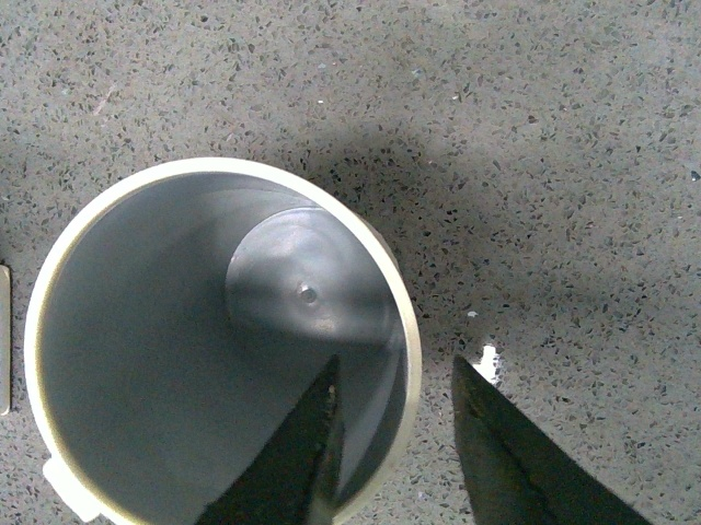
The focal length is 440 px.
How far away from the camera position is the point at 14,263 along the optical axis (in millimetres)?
197

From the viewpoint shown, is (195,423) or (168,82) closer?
(195,423)

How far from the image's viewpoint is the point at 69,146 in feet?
0.624

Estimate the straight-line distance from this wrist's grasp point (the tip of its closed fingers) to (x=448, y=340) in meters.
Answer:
0.080

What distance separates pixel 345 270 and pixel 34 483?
179 mm

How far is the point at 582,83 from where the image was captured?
162 mm

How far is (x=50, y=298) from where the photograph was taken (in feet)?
0.296

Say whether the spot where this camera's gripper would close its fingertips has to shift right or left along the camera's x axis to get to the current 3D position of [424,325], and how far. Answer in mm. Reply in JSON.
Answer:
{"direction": "right", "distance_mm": 21}

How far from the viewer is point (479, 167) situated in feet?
0.553

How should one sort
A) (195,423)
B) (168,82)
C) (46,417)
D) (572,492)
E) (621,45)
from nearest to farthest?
(572,492) < (46,417) < (195,423) < (621,45) < (168,82)

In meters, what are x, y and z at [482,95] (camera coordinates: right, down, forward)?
(0.050, -0.066, 0.167)

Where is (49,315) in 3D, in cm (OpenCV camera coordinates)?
(-6.3, 1.0, 9.1)

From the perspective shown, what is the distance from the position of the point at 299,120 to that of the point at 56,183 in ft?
0.372

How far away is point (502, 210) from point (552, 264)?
28mm

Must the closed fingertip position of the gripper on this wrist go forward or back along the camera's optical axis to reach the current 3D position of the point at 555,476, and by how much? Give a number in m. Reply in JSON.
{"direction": "back", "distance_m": 0.037}

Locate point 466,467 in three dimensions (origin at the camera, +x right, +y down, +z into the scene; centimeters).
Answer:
(2.5, 4.4, 9.6)

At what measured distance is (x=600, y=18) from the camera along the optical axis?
0.525 ft

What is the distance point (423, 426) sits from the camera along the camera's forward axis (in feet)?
0.580

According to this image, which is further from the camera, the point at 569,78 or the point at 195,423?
the point at 569,78

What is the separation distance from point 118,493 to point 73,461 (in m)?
0.012

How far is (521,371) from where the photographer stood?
0.171 m

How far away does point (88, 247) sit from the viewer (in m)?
0.094

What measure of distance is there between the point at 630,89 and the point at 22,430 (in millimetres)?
295

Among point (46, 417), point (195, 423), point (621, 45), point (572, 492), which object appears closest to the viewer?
point (572, 492)

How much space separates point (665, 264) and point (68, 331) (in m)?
0.193

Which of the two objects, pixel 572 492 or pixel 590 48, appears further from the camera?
pixel 590 48

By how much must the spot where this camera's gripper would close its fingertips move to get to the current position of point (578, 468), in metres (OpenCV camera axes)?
(0.027, 0.008, -0.035)
